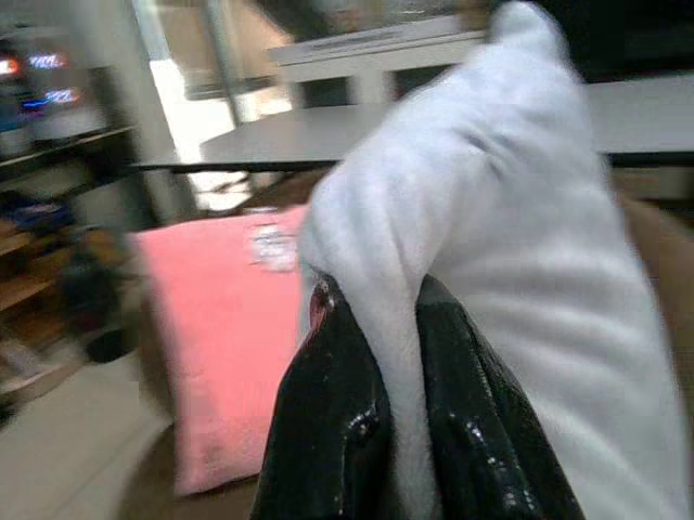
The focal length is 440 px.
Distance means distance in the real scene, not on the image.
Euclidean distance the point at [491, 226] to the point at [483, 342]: 0.057 metres
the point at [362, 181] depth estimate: 0.086 metres
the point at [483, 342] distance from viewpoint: 0.066 metres
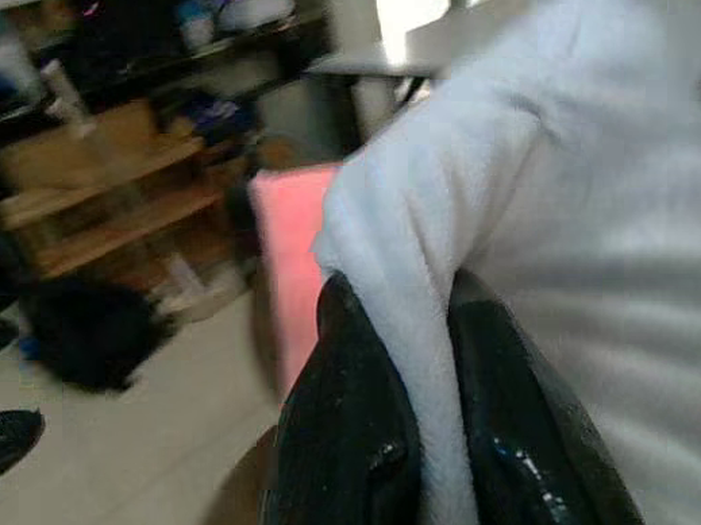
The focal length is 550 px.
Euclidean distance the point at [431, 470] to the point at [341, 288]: 0.027 metres
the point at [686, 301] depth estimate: 0.111 metres
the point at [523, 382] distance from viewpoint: 0.063 metres
